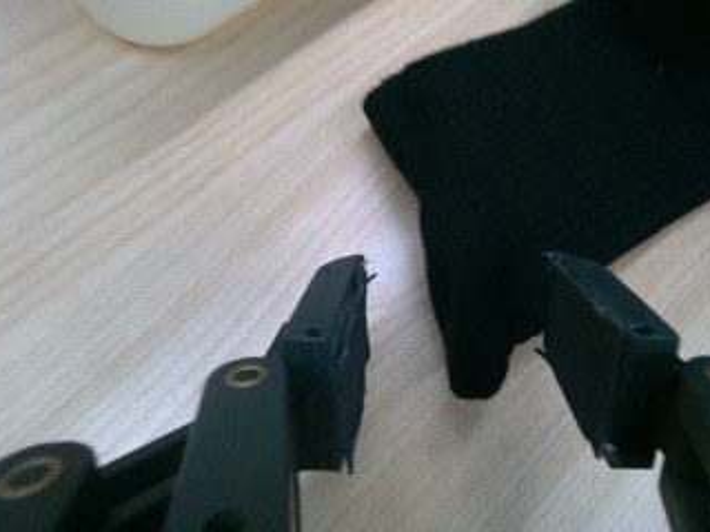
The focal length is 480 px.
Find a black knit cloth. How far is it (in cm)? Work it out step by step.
Position in the image: (569, 127)
Edges: (469, 45), (631, 245)
Apparent size = sqrt((631 - 469)^2 + (245 - 45)^2) = 257 px
Physical size ≈ 8.1 cm
Distance = focal length * physical size / apparent size = 480 * 8.1 / 257 = 15.1 cm
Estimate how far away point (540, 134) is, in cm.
14.9
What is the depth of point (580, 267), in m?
0.092
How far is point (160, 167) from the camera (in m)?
0.146
